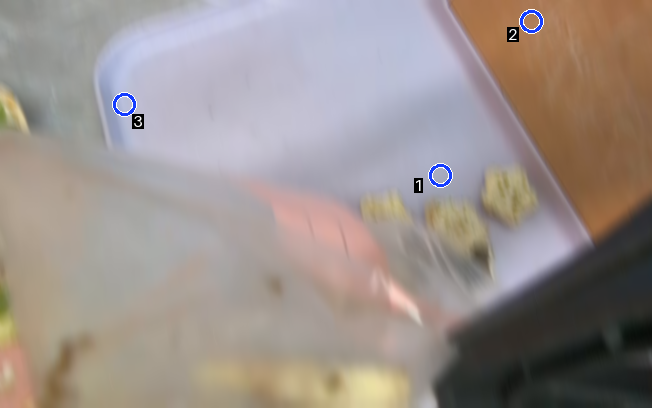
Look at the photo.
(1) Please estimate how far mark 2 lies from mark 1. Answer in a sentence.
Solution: Going straight from mark 2 to mark 1 covers 125 millimeters.
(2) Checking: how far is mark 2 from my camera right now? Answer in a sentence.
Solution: Relative to the camera, mark 2 sits at a depth of 283 millimeters.
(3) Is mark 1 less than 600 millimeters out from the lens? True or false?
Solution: true
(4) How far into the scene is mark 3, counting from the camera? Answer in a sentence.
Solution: Mark 3 sits 294 millimeters from the camera.
